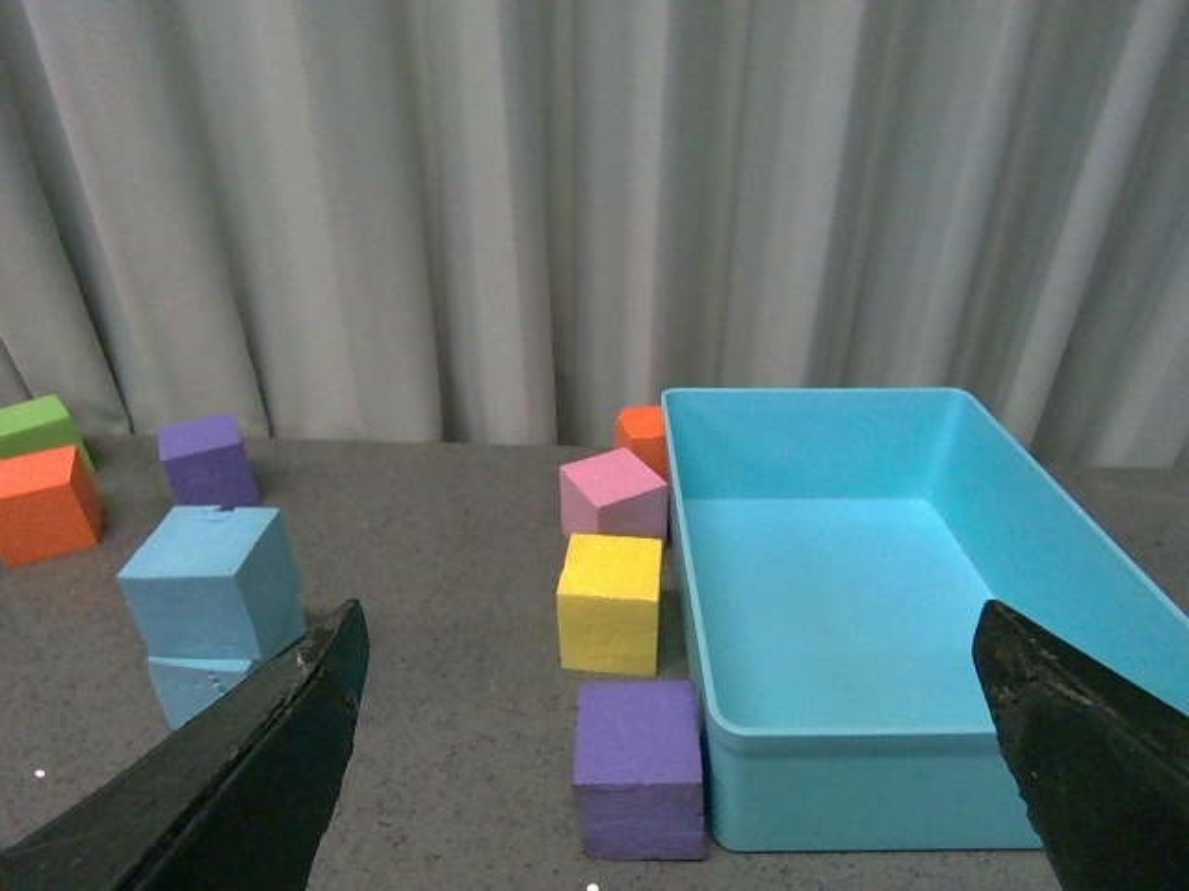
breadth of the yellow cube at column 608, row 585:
2.3 inches
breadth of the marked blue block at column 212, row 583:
3.6 inches
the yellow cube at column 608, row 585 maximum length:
3.2 inches
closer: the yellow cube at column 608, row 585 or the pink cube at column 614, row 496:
the yellow cube
